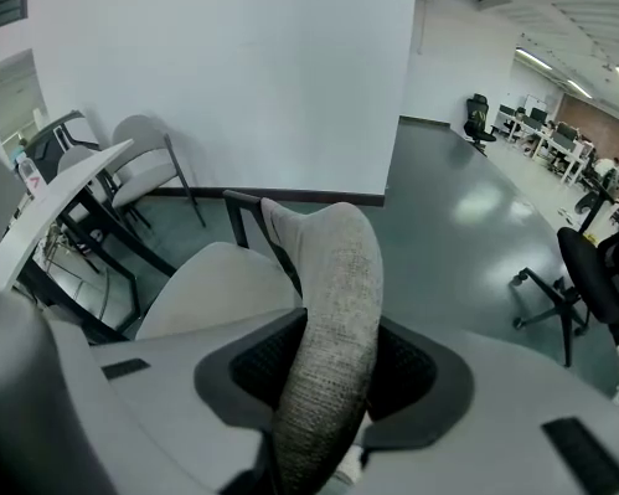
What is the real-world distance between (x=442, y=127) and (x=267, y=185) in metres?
3.742

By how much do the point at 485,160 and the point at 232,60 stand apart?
10.254ft

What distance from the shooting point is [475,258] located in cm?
89.5

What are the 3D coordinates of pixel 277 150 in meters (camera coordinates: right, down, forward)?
(-0.214, -0.592, 1.062)

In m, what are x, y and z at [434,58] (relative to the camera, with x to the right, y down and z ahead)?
(2.048, -3.176, 1.732)

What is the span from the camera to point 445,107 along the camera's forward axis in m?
2.308

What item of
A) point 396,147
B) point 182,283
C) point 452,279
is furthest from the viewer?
point 396,147

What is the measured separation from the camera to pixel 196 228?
123.1 cm

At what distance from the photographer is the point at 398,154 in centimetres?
177.6

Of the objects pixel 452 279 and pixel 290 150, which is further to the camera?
pixel 290 150

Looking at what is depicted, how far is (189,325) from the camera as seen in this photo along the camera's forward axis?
0.336 m

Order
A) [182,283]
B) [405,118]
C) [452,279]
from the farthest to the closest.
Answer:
[405,118], [452,279], [182,283]

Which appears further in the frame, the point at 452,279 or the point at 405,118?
the point at 405,118

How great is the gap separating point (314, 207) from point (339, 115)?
62.0 cm

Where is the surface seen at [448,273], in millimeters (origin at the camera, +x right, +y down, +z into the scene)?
(763, 170, 874)

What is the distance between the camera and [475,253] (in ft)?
3.011

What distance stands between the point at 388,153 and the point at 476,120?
3174 millimetres

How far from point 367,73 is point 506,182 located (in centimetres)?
220.8

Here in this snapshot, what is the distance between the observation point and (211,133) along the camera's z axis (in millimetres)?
1016

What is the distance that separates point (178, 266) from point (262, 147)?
35.00 inches

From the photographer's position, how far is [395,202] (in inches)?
49.63

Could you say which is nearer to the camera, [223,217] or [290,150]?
[290,150]

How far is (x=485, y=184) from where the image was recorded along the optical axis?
1381 millimetres
